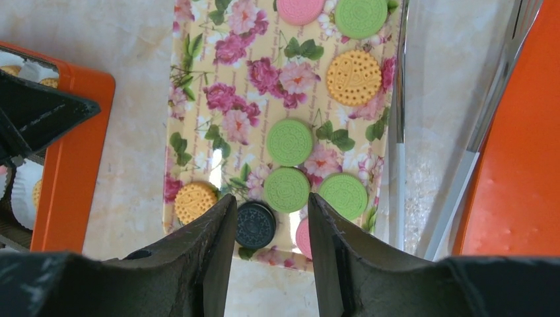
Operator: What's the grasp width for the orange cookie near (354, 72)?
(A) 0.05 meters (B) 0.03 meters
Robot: A
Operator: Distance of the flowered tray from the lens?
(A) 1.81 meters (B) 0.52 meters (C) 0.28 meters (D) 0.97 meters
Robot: C
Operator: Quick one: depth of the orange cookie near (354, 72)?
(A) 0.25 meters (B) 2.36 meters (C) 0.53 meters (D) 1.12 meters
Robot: A
